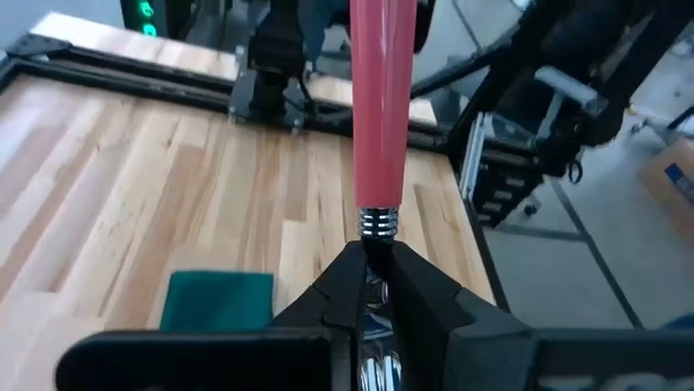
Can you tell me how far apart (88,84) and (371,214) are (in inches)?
25.41

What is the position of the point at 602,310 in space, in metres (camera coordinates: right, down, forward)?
(1.284, 0.565, 1.764)

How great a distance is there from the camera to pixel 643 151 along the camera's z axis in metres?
3.155

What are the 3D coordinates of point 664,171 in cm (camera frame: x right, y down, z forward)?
(248.9, -21.8, 274.7)

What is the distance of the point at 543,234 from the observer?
2007 mm

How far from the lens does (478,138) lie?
2.126 ft

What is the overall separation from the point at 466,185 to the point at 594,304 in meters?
1.627

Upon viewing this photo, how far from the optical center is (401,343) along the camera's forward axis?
8.5 cm

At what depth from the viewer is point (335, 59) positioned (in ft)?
8.090

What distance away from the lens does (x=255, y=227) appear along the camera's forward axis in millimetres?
480

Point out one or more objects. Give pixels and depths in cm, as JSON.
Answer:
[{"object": "pink-handled metal fork", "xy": [382, 97], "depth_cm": 8.3}]

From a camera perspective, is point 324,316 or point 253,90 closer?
point 324,316

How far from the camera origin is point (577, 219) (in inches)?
86.64

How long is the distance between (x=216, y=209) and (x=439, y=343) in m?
0.462

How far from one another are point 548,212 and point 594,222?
36.7 cm

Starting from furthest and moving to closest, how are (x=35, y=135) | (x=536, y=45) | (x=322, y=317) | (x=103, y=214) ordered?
(x=536, y=45) > (x=35, y=135) > (x=103, y=214) > (x=322, y=317)

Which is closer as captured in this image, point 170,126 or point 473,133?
point 170,126

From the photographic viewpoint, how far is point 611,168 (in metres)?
2.771
